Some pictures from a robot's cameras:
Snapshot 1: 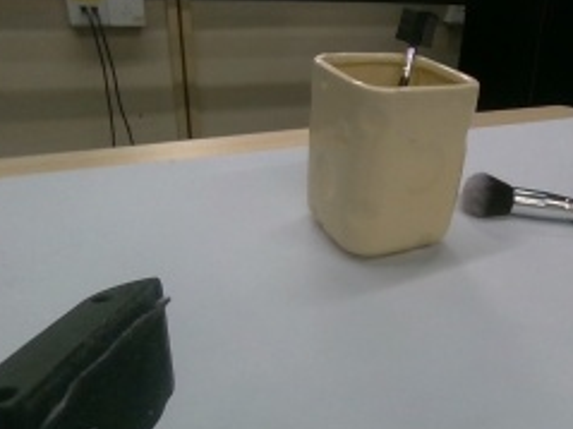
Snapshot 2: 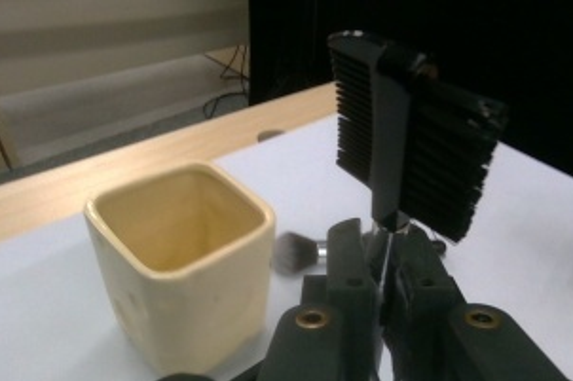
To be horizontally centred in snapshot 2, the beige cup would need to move right.
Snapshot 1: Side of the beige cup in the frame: right.
